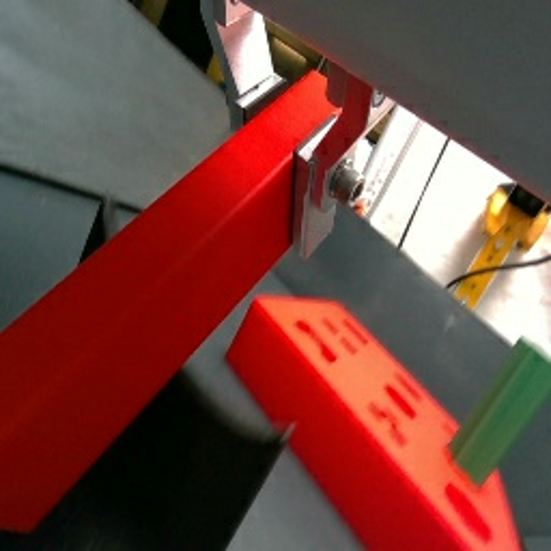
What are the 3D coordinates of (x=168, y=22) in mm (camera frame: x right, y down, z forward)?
(-812, -1538, 2698)

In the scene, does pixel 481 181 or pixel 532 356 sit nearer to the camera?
pixel 532 356

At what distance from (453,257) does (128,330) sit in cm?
58.1

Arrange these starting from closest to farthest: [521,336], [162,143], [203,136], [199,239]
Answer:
[199,239] < [521,336] < [162,143] < [203,136]

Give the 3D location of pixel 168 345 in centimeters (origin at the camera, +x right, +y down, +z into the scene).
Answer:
(-3.3, 1.7, 11.1)

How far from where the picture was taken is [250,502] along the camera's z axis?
120mm

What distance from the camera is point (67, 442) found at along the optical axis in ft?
0.31

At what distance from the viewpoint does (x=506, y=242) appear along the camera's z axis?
1.645ft

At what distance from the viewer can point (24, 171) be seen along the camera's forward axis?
0.934 ft

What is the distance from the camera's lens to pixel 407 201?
0.60 metres

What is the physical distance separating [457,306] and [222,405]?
1.497 ft

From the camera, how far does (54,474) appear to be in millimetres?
97

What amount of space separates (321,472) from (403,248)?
423 millimetres

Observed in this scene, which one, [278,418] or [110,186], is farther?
[110,186]

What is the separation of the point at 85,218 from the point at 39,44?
0.430 ft

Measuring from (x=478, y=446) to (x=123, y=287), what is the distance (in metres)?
0.30

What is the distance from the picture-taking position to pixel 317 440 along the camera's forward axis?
0.799 ft

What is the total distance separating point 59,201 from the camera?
30.1 cm

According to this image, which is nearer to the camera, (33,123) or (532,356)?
(532,356)

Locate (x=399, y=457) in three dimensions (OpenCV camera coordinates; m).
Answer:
(0.088, 0.093, 0.227)

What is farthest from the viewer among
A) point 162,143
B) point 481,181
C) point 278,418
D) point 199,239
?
point 481,181

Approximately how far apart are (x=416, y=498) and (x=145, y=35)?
49.1cm

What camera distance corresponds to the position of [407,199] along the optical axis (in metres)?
0.60
